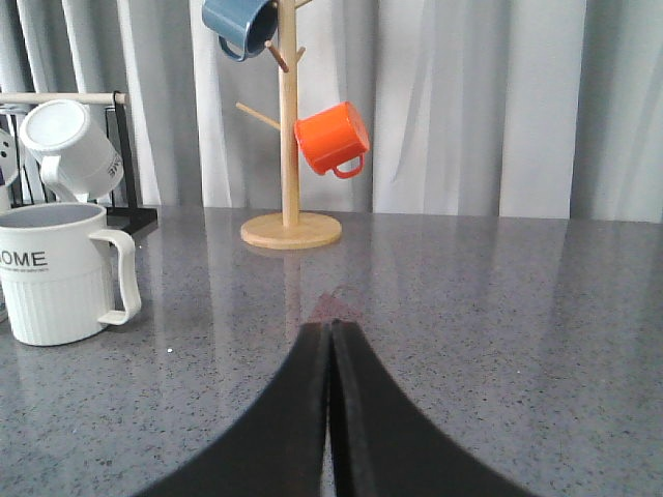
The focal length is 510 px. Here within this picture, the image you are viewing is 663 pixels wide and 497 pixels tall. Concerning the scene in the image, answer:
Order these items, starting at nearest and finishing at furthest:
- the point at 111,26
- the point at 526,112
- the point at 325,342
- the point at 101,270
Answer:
the point at 325,342 → the point at 101,270 → the point at 526,112 → the point at 111,26

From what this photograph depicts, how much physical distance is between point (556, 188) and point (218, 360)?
0.547m

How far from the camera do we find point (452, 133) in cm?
72.3

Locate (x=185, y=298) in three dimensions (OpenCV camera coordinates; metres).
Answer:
(-0.133, 0.058, 0.480)

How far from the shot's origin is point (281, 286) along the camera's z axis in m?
0.506

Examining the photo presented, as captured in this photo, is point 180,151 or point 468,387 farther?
point 180,151

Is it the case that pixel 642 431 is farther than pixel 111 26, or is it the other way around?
pixel 111 26

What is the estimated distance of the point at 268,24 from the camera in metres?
0.611

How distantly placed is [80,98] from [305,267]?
357 millimetres

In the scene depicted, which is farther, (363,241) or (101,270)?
(363,241)

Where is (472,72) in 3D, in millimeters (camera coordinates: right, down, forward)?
(198, -224, 702)

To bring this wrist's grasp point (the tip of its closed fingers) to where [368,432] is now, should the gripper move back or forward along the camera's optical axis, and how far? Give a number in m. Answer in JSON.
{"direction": "back", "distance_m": 0.047}

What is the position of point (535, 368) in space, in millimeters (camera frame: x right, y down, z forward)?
(148, 94, 368)

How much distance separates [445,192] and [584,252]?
0.215m

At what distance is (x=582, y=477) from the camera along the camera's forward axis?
0.268 m

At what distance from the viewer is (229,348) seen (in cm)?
39.4

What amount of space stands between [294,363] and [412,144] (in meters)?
0.665

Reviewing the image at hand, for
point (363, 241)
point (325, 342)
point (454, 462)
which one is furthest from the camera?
point (363, 241)

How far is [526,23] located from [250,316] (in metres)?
0.514

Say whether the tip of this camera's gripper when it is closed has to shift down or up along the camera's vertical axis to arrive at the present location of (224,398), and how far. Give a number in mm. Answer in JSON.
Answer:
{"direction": "down", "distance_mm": 74}

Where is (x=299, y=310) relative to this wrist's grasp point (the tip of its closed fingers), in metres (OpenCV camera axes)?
(-0.028, 0.034, 0.340)

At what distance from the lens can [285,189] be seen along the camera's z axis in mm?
651

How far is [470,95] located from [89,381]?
0.589 meters

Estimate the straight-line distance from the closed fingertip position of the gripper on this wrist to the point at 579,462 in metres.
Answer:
0.228

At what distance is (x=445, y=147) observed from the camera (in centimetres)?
72.8

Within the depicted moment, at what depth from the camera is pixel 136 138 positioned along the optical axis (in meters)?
0.804

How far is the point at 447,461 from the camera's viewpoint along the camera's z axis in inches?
2.39
